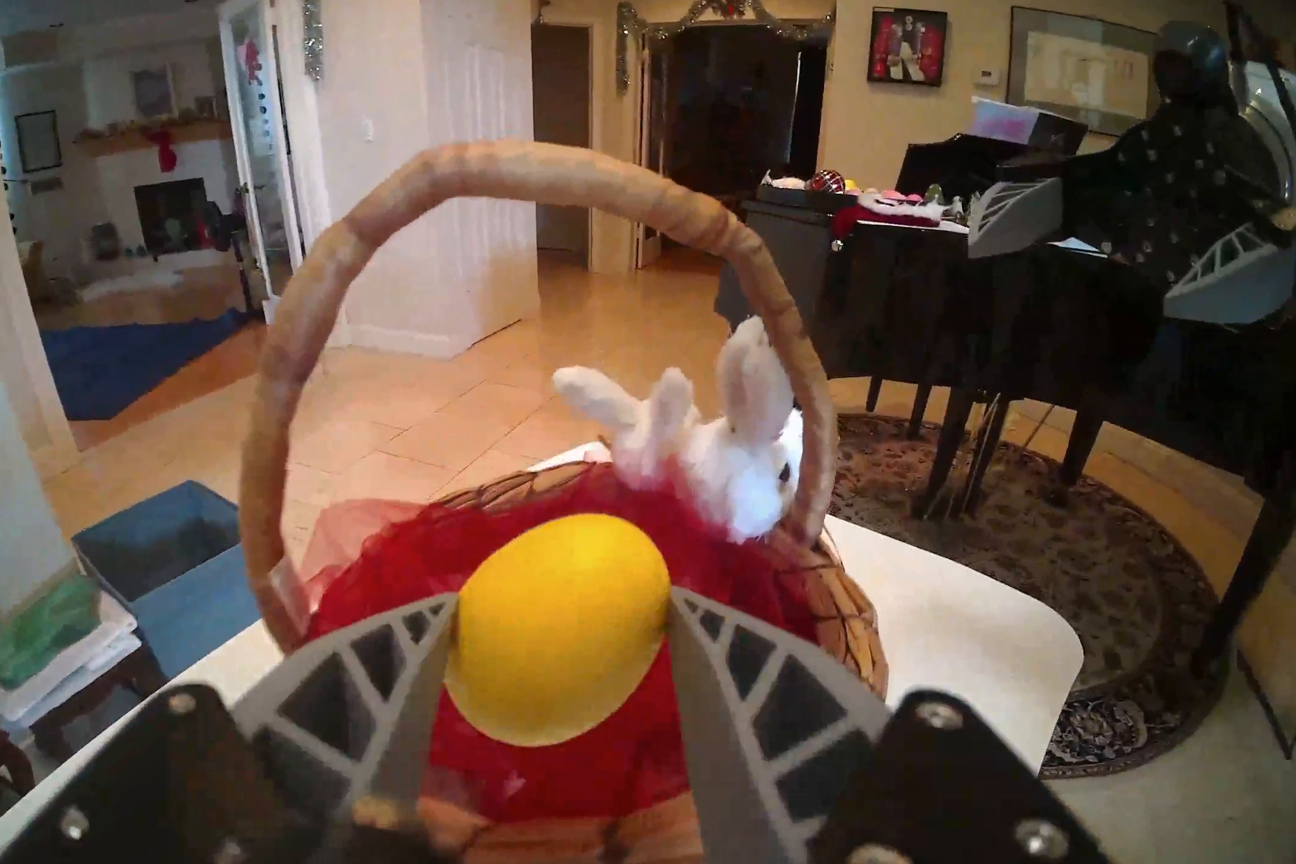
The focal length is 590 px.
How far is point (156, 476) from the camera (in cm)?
210.2
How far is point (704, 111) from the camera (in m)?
4.280
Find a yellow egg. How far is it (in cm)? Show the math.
Location: (561, 613)
Edges: (539, 745), (577, 514)
Span in pixels = sqrt((577 - 539)^2 + (745 - 514)^2) = 234 px
Actual span: about 4.9 cm
Depth = focal length * actual span / span in pixels = 590 * 4.9 / 234 = 12.4 cm
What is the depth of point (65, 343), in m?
3.525
